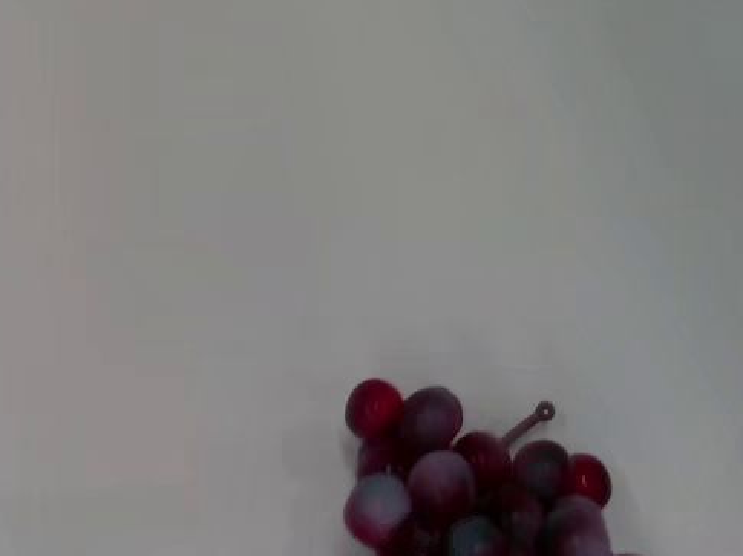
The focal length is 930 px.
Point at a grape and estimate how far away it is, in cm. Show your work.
Position in the image: (441, 480)
Endpoints: (433, 452), (450, 522)
Size in the image = √((450 − 433)² + (522 − 452)²) = 72 px
Actual size ≈ 2.0 cm
Depth = focal length × actual size / size in the image = 930 × 2.0 / 72 = 25.8 cm
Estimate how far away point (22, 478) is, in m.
0.296
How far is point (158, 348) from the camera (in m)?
0.324
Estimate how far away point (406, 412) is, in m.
0.293
